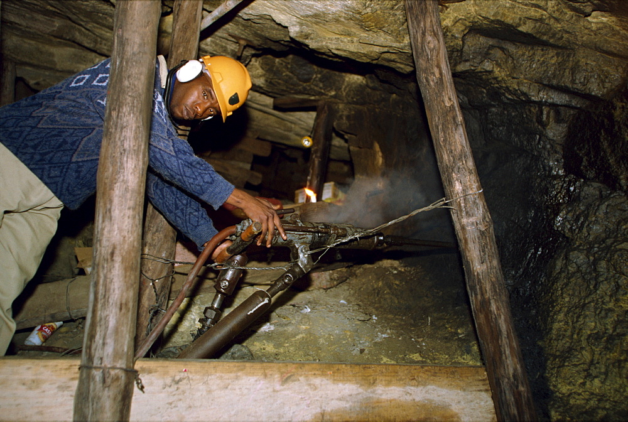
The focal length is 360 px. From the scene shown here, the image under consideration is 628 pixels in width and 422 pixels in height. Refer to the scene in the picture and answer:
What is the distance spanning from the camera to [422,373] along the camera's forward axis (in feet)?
6.58

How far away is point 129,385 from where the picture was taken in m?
1.64

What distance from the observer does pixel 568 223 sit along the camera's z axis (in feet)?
8.67

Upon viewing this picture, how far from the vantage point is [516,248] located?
2990 mm

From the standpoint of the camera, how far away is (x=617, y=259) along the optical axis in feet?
7.52

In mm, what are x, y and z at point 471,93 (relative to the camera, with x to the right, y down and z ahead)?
(1500, -1112, 3430)

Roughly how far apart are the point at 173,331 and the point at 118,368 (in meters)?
1.32

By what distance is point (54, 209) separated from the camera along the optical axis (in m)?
2.35

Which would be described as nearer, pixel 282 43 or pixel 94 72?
pixel 94 72

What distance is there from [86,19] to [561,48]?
14.0 feet

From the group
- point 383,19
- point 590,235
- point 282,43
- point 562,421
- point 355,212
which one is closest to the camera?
point 562,421

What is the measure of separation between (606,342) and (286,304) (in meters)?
2.33

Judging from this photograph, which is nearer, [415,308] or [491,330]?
[491,330]

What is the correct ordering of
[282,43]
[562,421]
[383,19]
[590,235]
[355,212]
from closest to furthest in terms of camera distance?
[562,421] → [590,235] → [383,19] → [282,43] → [355,212]

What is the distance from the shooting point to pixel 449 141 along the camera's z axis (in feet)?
8.00

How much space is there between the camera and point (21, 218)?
2.21m

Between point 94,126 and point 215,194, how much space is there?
85cm

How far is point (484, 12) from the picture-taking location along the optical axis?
2.75 meters

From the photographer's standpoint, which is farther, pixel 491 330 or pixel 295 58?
pixel 295 58

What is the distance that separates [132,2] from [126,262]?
1253 mm

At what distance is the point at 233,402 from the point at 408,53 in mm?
3128

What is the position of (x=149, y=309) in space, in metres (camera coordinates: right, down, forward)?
(-1.18, 0.70, 2.58)

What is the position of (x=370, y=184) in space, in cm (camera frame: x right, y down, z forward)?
(73, -34, 472)
